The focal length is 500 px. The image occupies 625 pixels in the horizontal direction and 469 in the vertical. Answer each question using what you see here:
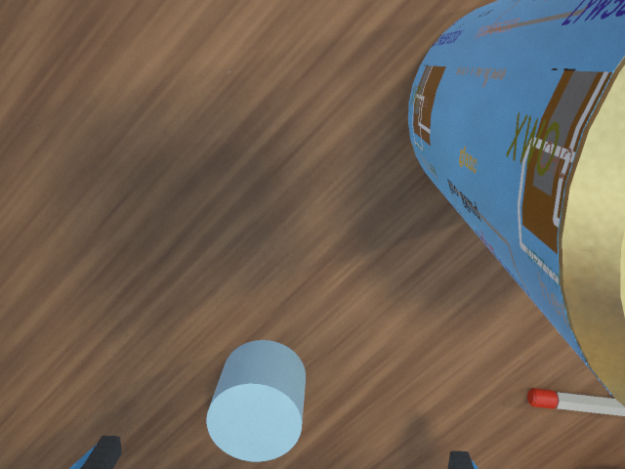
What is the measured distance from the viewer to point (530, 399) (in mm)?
192

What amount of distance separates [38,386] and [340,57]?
17.3cm

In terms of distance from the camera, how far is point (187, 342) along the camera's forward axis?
19.4 centimetres

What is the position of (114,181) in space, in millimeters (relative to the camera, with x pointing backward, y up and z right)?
(-174, 18, -68)

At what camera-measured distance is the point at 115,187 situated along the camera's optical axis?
0.175 metres

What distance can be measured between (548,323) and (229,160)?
133mm

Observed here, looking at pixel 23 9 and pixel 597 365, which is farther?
pixel 23 9

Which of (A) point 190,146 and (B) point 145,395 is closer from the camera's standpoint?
(A) point 190,146

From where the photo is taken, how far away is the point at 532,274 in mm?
64

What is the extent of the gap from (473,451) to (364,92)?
0.154 meters

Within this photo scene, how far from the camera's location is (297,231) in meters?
0.177

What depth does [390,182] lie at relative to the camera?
0.558 feet

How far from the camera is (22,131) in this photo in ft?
0.556

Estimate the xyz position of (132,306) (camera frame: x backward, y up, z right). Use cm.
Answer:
(-19.0, -2.7, -6.8)

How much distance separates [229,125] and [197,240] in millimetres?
43

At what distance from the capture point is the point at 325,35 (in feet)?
0.511

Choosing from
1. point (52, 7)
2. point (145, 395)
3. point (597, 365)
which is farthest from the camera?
point (145, 395)
